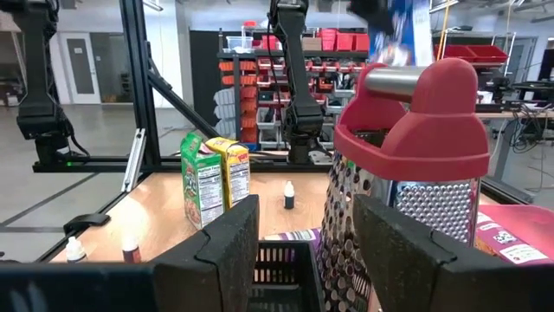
Q1. how much do i slide the jaws over and up or down so they're lined up on the grater at (x=415, y=147)
[mm]
A1. 70 to the right; 3 up

Q2. What is the depth gap between the gripper fingertips and the grater at (x=415, y=147), along the approach direction only? [mm] Digits only.
A2. 60

